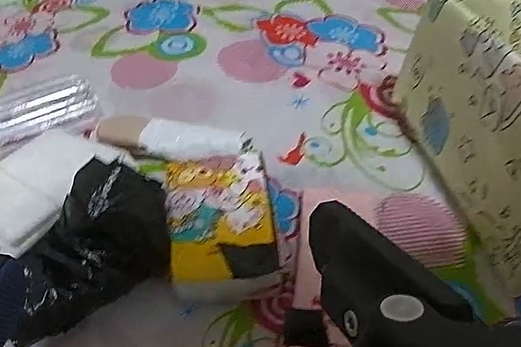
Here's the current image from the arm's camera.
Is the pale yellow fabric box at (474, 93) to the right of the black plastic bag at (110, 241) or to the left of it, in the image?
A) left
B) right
B)
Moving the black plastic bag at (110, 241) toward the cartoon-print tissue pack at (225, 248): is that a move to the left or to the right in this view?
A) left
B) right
B)
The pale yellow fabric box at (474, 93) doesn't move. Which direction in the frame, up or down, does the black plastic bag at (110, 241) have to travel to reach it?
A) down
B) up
B)
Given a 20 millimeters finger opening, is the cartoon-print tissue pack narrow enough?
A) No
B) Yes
A)
